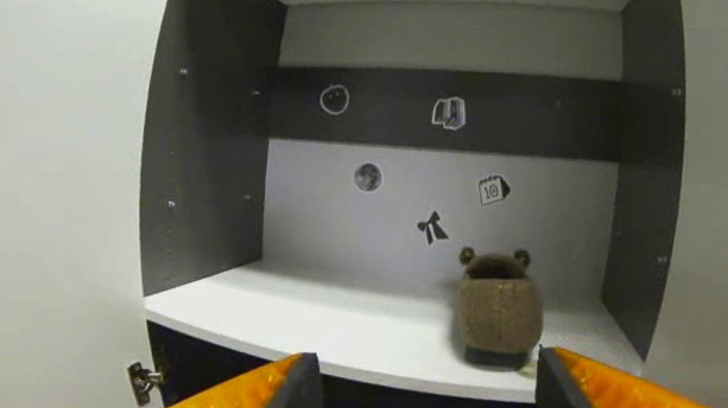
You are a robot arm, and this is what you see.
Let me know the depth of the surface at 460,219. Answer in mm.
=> 581
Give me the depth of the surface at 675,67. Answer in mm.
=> 311
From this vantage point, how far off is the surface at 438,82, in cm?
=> 57.2
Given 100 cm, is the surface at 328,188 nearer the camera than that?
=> yes
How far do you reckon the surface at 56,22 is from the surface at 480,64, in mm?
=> 503
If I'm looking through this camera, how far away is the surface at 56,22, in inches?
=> 10.4
